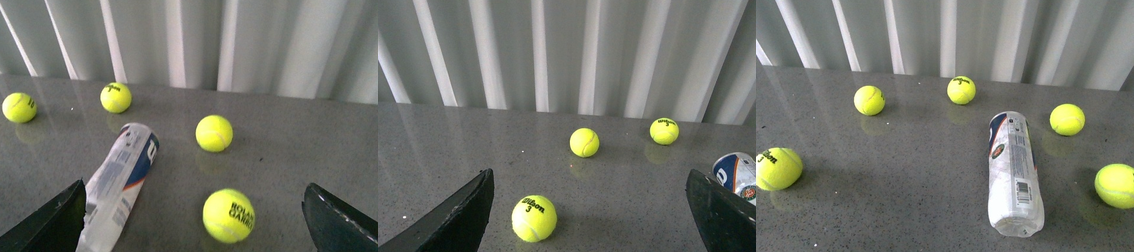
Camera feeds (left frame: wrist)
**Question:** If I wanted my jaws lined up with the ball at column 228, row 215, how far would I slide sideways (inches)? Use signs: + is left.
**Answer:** -2.4

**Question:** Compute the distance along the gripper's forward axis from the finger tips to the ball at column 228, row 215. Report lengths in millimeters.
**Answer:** 140

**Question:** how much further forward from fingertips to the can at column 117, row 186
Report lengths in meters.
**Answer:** 0.193

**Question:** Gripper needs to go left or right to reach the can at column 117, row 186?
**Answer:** left

